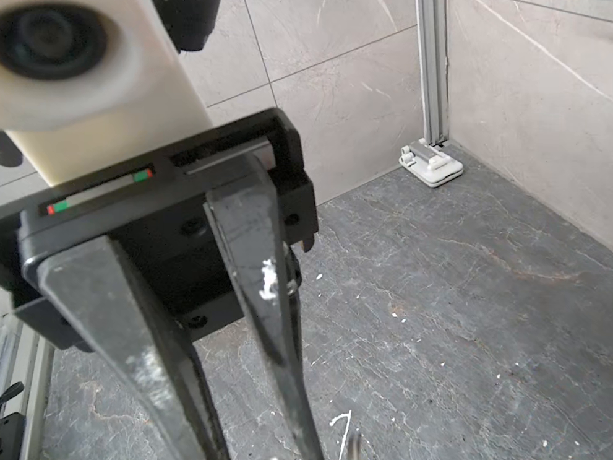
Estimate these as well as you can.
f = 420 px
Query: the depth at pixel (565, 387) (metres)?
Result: About 0.370 metres
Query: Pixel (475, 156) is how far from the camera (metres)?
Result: About 0.726 metres
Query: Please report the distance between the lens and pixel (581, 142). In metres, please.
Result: About 0.496 metres
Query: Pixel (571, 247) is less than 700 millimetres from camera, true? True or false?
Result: True
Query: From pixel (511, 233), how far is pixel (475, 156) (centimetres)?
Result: About 22.4 centimetres
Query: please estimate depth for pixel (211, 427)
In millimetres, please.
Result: About 117 millimetres
